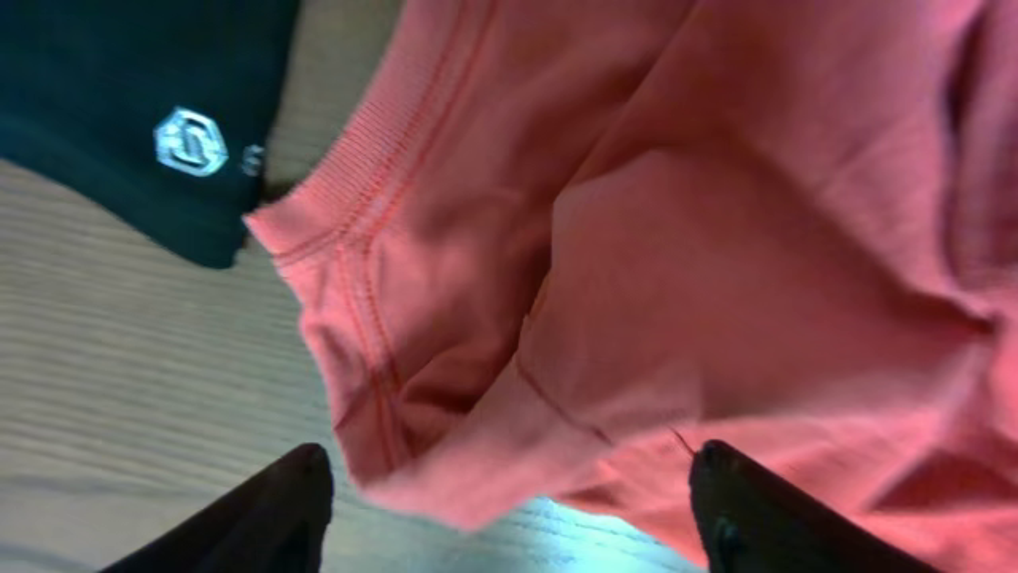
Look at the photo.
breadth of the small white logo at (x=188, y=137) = 21 millimeters
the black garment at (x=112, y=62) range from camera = 134 millimeters
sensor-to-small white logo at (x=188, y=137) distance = 140 millimeters
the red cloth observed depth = 136 millimeters
